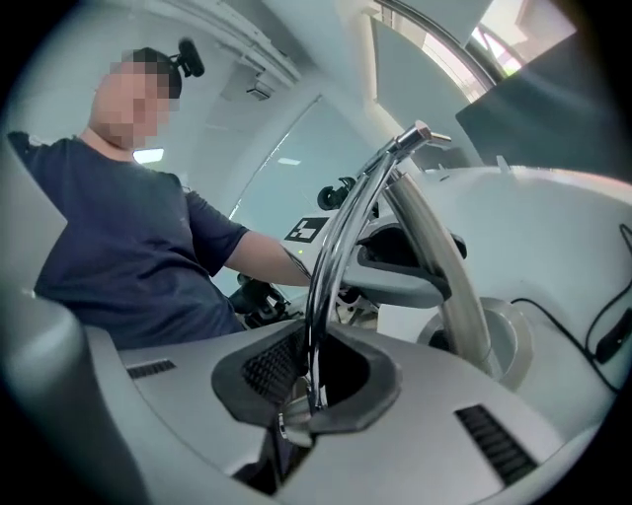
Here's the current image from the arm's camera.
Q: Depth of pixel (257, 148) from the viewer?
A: Estimated at 216 cm.
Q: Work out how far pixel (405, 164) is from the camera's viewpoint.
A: Estimated at 151 cm.
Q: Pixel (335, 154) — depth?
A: About 181 cm from the camera.
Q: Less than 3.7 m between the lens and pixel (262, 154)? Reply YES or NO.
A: YES
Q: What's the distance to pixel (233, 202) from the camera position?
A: Roughly 276 cm.
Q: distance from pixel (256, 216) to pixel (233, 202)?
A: approx 61 cm
